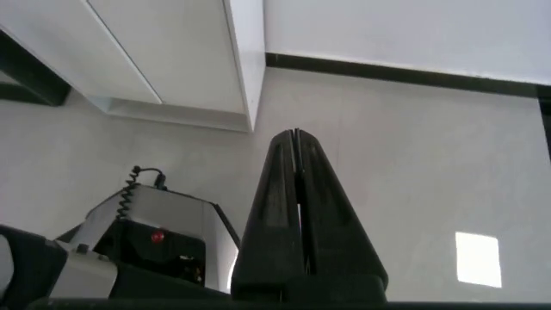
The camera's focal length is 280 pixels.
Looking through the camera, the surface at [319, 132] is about 898 millimetres away.
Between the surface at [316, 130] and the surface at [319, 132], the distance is 12 millimetres.
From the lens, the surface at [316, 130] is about 901 millimetres away.
